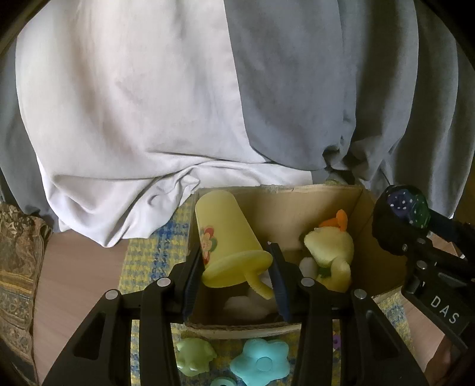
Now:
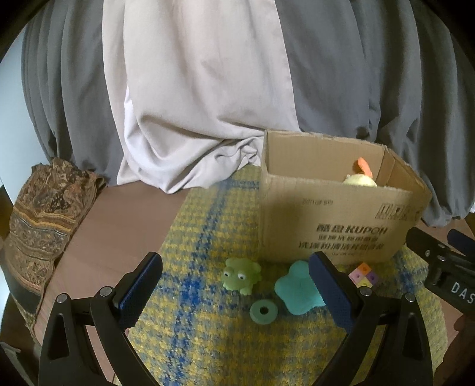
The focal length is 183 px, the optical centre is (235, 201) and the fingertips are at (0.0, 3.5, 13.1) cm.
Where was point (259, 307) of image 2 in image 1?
[218, 385]
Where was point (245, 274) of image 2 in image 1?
[197, 367]
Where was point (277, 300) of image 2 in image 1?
[234, 377]
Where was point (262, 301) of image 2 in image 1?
[220, 380]
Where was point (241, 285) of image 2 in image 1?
[195, 374]
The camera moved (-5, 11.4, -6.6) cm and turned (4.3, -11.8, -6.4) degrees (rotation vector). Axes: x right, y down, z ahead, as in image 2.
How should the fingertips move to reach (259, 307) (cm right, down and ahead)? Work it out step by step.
Same point in image 1: (218, 385)
Lens distortion: too large to triangulate
Depth: about 19.5 cm
Right of the camera: about 3.0 cm
Down from the camera: about 13.0 cm
From the fingertips = (right, down, depth) - fingertips = (3.0, 13.0, 19.5) - (0.0, 3.5, 13.1) = (3.0, 9.5, 6.4) cm
Between the fingers? no
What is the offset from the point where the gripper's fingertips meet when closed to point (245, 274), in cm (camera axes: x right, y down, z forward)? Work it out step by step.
Same point in image 1: (197, 367)
Lens distortion: too large to triangulate
Depth: about 20.6 cm
Right of the camera: about 1.3 cm
Down from the camera: about 8.7 cm
From the fingertips = (right, down, depth) - fingertips = (1.3, 8.7, 20.6) - (0.0, 3.5, 13.1) = (1.3, 5.2, 7.5) cm
Between the fingers? no
